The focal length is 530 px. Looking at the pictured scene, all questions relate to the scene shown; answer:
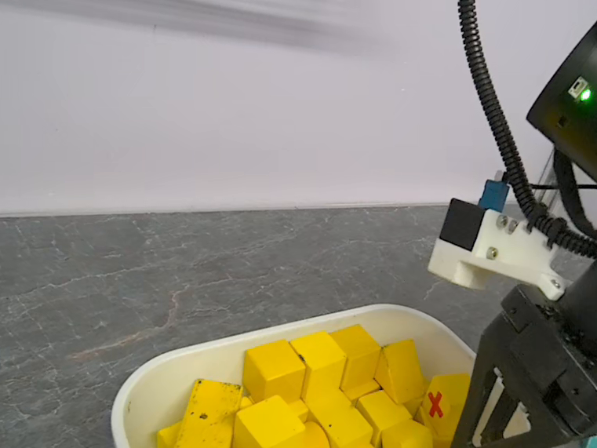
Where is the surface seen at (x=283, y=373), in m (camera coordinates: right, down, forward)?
(-0.008, 0.090, 0.336)

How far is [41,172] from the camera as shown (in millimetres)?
570

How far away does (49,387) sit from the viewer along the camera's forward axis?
0.379 m

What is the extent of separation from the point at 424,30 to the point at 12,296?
0.525m

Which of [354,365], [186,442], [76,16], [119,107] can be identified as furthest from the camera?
[119,107]

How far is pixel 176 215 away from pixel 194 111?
104mm

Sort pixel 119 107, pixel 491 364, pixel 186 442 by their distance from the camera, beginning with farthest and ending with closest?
pixel 119 107
pixel 186 442
pixel 491 364

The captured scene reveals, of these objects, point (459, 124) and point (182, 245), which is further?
point (459, 124)

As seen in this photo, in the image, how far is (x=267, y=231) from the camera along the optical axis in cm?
60.9

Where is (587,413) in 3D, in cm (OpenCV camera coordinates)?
(12.3, 7.5, 20.2)

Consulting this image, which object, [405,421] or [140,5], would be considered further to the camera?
[140,5]

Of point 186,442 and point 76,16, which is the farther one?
point 76,16

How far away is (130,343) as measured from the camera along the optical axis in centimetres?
42.6

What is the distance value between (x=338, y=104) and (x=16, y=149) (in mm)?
340

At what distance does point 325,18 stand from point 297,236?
22.7 centimetres

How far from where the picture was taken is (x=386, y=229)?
26.31 inches

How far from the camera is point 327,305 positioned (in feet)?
1.678

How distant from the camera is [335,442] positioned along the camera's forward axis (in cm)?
33.0

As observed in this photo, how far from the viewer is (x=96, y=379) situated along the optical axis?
0.391m

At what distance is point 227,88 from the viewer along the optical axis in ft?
2.004

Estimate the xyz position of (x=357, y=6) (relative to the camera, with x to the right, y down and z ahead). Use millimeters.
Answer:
(72, -225, 638)

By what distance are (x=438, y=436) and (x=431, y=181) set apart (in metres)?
0.484

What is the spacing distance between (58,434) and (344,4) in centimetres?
49.8
